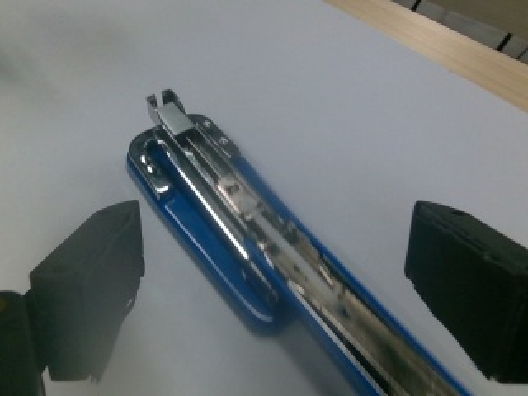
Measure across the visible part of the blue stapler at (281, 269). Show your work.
Physical size ≈ 4.5 cm
Endpoints: (237, 311), (316, 237)
Size in pixels = √((316 - 237)² + (311 - 237)²) = 108 px
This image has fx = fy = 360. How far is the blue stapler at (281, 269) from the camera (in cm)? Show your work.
Distance = focal length · physical size / size in pixels = 360 · 4.5 / 108 = 15.0 cm
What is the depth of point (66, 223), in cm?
18.9
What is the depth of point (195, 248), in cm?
16.8
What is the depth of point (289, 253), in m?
0.14
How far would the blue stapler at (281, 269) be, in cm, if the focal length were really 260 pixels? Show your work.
Distance = focal length · physical size / size in pixels = 260 · 4.5 / 108 = 10.8 cm
